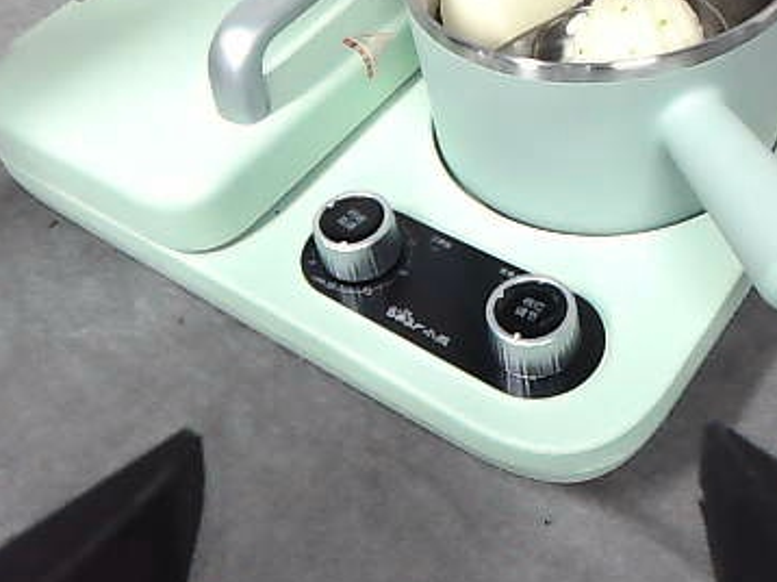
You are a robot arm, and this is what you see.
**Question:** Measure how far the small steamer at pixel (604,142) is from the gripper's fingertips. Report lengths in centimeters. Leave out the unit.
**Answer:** 24.5

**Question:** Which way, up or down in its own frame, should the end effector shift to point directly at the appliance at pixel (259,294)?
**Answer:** down

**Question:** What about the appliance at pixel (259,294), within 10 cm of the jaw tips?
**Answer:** no

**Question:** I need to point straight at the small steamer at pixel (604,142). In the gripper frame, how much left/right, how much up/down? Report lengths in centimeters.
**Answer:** right: 5.6, then down: 2.8

